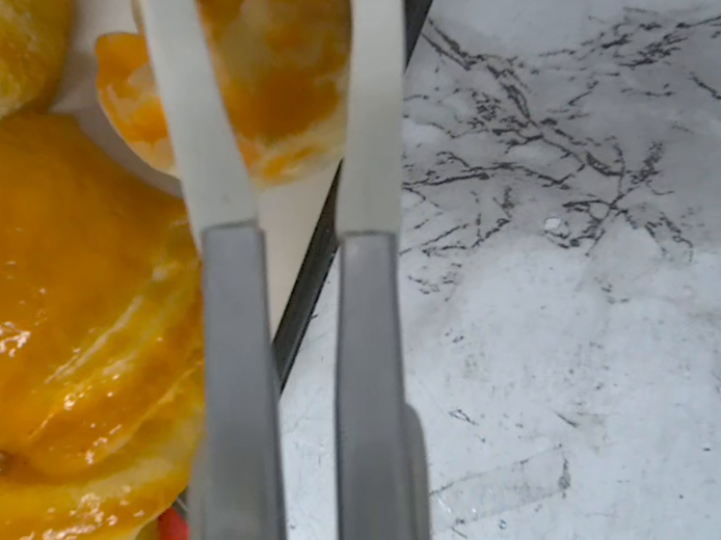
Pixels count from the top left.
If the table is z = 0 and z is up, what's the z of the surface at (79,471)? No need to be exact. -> 0.04 m.
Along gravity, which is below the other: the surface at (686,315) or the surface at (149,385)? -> The surface at (686,315).
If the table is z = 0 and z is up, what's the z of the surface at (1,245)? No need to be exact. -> 0.04 m.
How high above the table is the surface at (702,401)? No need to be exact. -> 0.00 m.
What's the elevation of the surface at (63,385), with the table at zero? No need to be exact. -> 0.04 m.
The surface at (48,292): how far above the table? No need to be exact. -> 0.04 m.
